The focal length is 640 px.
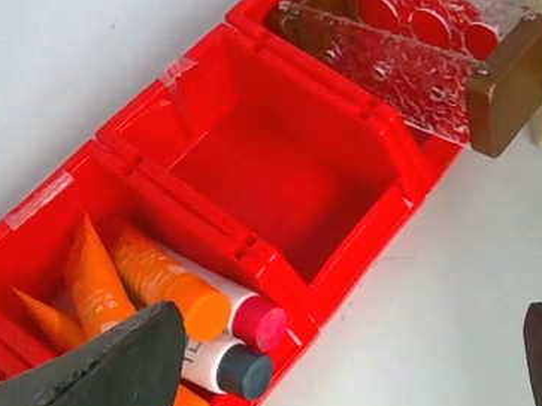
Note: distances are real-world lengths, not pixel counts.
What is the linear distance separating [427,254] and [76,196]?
0.775 feet

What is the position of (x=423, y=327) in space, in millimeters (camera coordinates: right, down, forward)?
(104, 85, 425)

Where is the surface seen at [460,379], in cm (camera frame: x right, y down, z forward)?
(12.5, 11.7, 40.6)

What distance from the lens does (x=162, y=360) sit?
136 millimetres

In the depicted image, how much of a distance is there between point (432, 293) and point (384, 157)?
0.10m

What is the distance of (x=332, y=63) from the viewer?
1.510ft

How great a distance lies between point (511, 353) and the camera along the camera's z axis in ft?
1.35

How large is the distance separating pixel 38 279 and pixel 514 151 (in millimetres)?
350

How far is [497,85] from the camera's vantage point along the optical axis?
36.1 centimetres

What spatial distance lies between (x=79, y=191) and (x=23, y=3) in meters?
0.25

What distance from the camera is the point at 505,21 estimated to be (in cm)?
39.8

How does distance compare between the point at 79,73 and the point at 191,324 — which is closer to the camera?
the point at 191,324

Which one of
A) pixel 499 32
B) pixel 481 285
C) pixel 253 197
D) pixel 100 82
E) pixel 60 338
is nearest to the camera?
pixel 60 338

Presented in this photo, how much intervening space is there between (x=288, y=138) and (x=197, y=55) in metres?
0.09

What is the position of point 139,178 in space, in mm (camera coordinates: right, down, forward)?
(-77, -14, 403)

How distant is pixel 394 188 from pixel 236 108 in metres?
0.15

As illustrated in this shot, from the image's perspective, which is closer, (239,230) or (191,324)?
(191,324)

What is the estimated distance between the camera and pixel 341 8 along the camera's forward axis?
49.7 centimetres

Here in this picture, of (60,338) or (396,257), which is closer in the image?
(60,338)

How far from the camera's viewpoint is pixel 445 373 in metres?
0.41

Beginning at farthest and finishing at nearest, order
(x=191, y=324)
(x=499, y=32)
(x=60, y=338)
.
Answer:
1. (x=499, y=32)
2. (x=60, y=338)
3. (x=191, y=324)

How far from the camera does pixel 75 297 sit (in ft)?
1.27

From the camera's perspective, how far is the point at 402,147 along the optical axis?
0.42m
